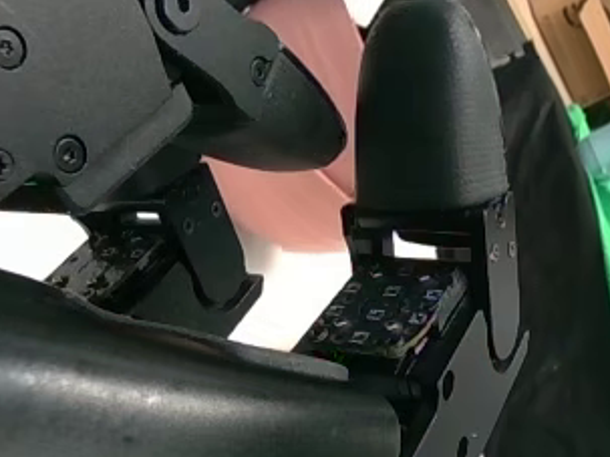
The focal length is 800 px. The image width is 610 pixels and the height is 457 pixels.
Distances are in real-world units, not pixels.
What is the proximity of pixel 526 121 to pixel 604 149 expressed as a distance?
12.3cm

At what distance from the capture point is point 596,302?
2.977ft

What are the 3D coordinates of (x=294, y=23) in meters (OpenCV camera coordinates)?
(-0.004, -0.085, 0.332)

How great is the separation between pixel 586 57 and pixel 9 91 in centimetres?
227.3

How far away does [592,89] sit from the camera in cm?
220.5

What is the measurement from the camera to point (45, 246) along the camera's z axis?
26.2 centimetres

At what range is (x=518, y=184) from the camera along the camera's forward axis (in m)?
1.073

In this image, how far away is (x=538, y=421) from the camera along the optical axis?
34.08 inches

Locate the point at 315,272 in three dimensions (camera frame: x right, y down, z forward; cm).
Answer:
(0.6, 2.4, 43.6)

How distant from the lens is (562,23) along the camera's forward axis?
2104mm

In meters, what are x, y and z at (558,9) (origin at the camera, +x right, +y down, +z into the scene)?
(0.690, -0.601, 2.095)

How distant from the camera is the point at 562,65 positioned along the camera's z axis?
7.137ft

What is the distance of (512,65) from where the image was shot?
1190mm

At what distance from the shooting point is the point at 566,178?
1039 mm
